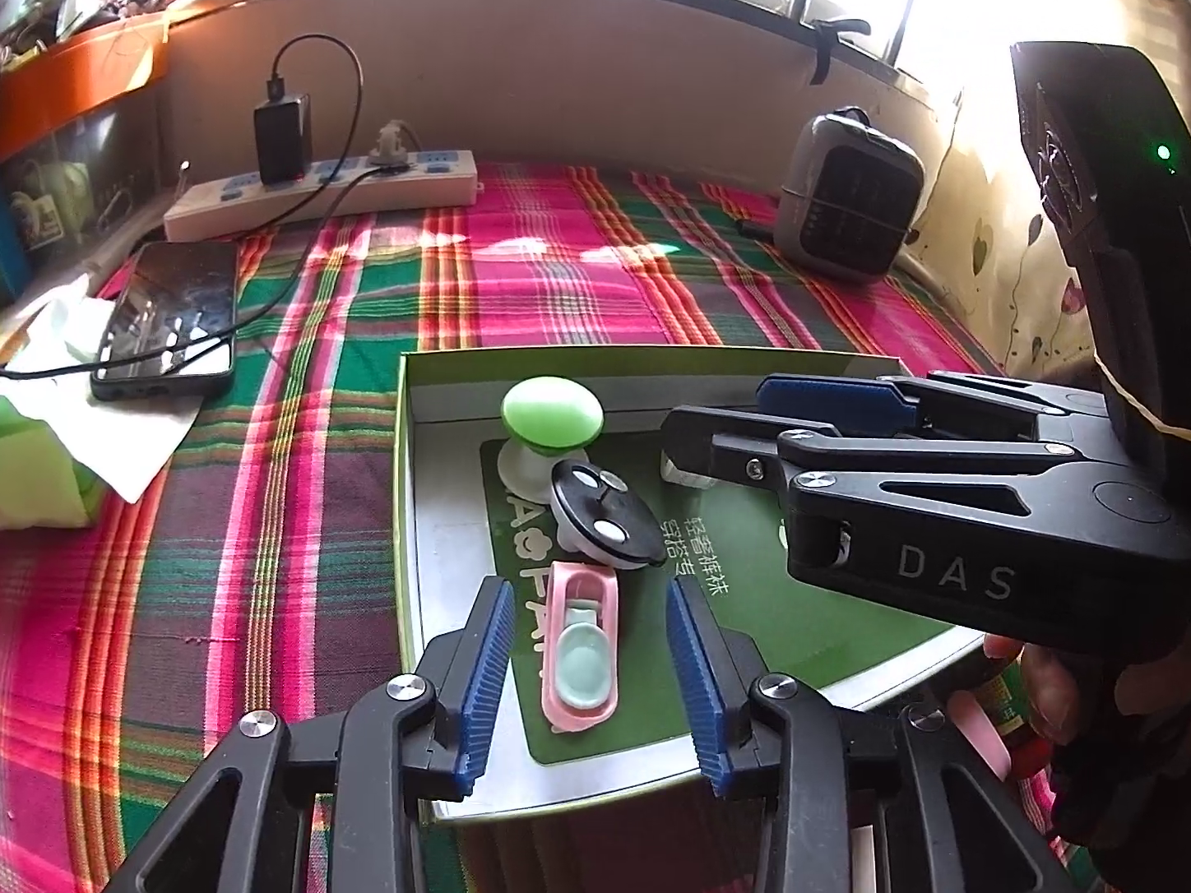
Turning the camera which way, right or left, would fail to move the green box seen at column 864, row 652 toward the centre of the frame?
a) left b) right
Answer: a)
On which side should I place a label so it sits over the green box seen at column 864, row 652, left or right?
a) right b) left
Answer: a)
